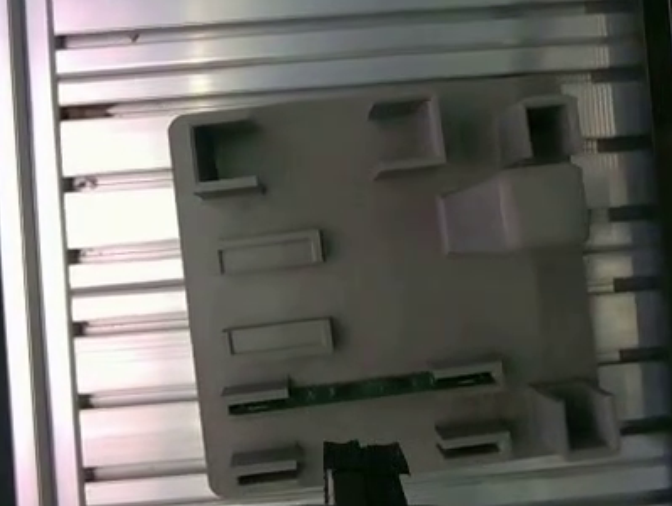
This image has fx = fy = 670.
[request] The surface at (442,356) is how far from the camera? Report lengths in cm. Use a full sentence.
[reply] Relative to the camera, the surface at (442,356) sits at a depth of 36.5 centimeters.
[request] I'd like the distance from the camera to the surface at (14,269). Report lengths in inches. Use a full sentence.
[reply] In camera coordinates, the surface at (14,269) has a depth of 14.2 inches.
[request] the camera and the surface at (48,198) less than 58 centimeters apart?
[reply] Yes.
